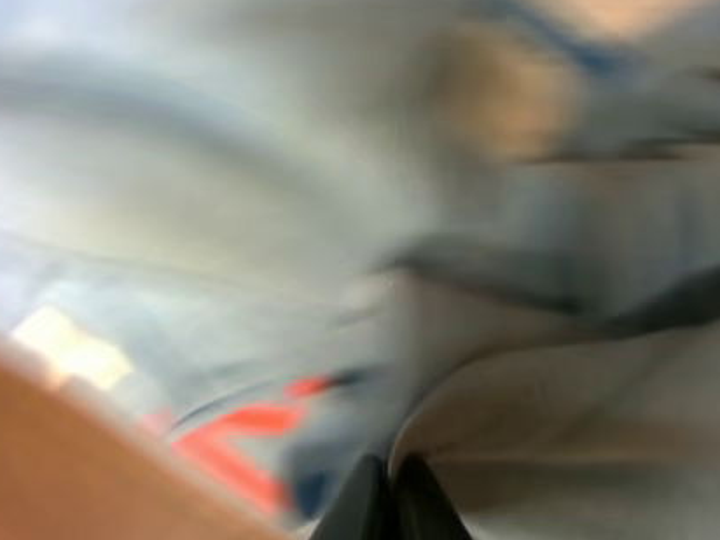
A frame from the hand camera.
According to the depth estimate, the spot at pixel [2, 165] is 6.2 inches from the camera.
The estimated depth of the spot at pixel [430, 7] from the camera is 4.4 inches.
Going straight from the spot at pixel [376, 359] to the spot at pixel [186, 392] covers 2.3 inches.
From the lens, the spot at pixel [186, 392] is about 6.3 inches away.
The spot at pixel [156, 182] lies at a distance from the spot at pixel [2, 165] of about 1.9 inches.
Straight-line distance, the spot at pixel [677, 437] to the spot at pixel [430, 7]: 4.1 inches.
